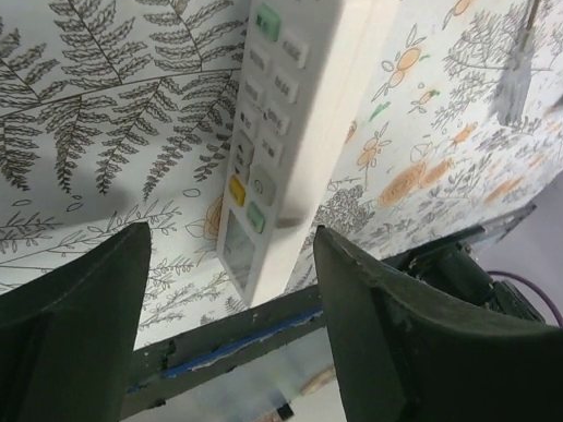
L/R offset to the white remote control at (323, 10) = 2.1 centimeters to the right
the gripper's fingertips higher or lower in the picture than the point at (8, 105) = lower
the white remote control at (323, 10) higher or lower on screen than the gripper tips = higher
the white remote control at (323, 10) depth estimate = 9.4 centimeters
